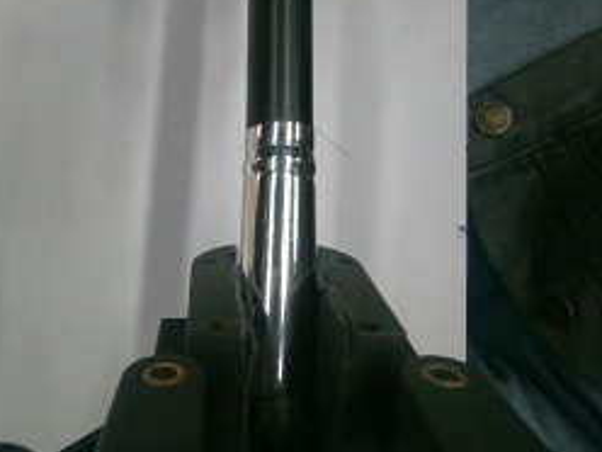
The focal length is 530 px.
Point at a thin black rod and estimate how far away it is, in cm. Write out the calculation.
Position in the image: (280, 47)
Opposite edges: (248, 47), (309, 47)
Apparent span = 309 - 248 = 61 px
Real span ≈ 1.2 cm
Distance = focal length · real span / apparent span = 530 · 1.2 / 61 = 10.4 cm
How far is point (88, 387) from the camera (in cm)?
15.7
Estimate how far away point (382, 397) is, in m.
0.076
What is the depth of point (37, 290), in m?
0.159
